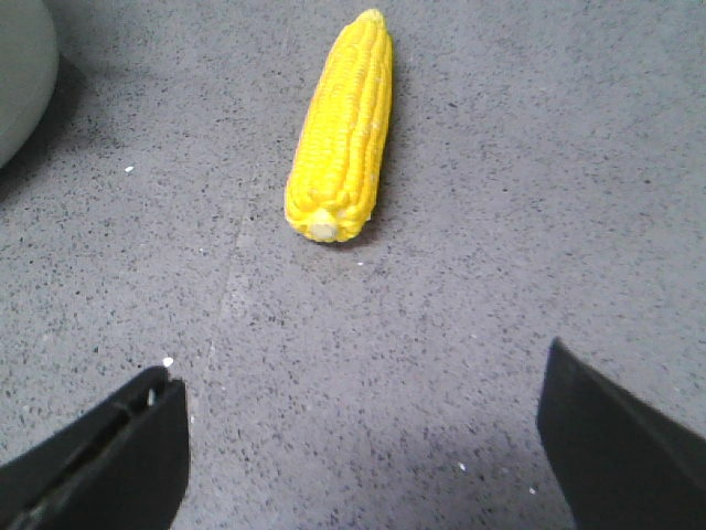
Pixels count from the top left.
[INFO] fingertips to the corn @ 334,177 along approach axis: 0.173 meters
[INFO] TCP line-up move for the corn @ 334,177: 0.012 meters left; 0.010 meters up
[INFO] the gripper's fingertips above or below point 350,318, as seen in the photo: below
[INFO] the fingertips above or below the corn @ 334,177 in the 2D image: below
